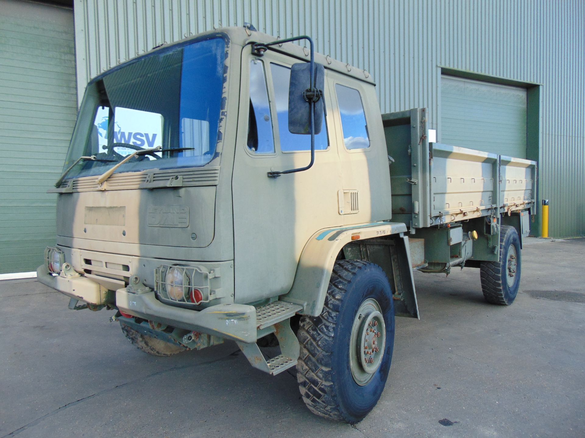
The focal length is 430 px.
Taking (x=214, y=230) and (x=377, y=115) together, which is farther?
(x=377, y=115)

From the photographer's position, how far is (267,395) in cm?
347

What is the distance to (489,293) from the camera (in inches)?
235

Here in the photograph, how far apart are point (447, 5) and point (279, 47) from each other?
11.2 meters

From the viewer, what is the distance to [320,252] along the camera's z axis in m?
2.81

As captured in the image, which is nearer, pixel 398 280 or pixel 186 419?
pixel 186 419

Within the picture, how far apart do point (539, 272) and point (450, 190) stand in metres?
5.29

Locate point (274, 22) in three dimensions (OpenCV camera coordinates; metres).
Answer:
(-0.39, -4.13, 9.05)

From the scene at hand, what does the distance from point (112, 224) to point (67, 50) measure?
21.4 ft

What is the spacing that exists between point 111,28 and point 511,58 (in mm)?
11856

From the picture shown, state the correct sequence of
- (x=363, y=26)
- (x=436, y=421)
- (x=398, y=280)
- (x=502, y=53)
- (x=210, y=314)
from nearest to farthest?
(x=210, y=314)
(x=436, y=421)
(x=398, y=280)
(x=363, y=26)
(x=502, y=53)

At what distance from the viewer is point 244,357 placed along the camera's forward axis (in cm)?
428

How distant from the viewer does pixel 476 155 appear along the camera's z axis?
5137 mm

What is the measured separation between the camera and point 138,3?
7609 mm

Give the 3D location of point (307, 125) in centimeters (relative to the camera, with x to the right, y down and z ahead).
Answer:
(9, -55, 256)

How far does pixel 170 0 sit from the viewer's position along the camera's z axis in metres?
7.85

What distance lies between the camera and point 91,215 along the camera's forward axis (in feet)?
9.95

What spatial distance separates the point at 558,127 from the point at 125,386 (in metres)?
16.0

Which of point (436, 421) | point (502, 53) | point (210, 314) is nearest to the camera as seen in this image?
point (210, 314)

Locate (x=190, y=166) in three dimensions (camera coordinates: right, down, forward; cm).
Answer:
(-58, -30, 249)

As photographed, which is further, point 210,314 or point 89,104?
point 89,104

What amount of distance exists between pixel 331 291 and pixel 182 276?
104 centimetres

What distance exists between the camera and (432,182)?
4.21 m
